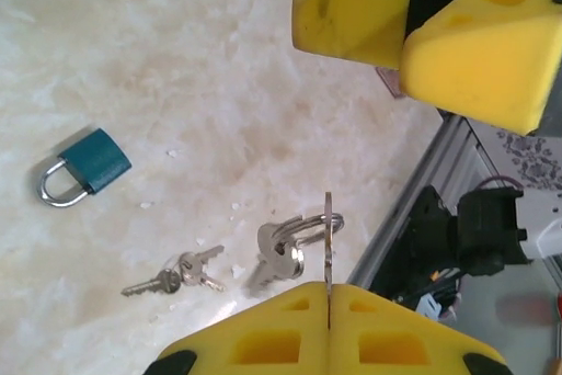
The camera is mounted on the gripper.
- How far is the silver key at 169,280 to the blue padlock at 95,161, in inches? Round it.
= 4
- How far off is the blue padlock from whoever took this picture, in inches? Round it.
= 12
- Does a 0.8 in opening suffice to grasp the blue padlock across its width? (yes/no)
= no
